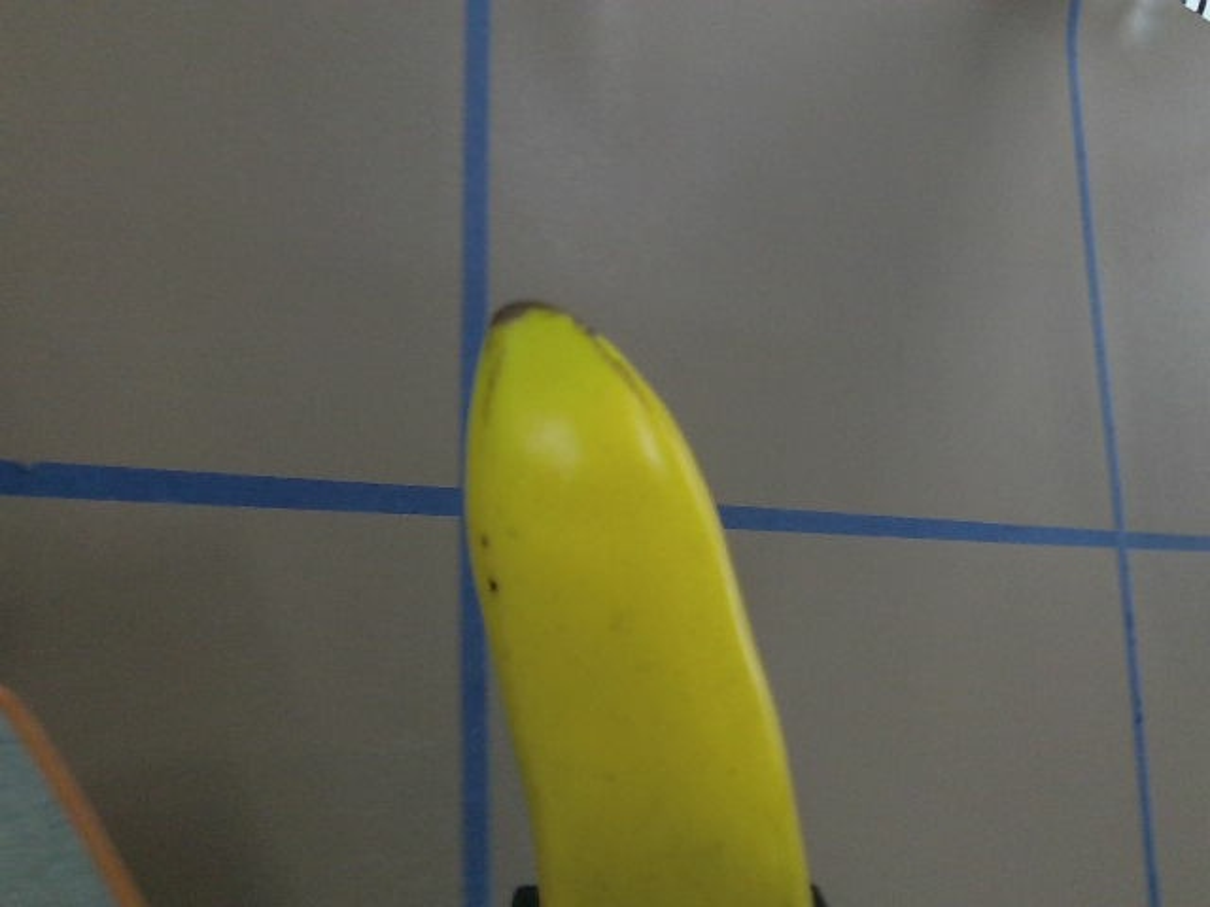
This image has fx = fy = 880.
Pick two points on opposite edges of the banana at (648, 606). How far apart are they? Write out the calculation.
Real size ≈ 3.7 cm
Opposite edges: (490, 640), (738, 588)
Size in the image = √((738 − 490)² + (640 − 588)²) = 253 px
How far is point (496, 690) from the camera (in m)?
0.304
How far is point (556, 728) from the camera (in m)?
0.118
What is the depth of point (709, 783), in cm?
11.8
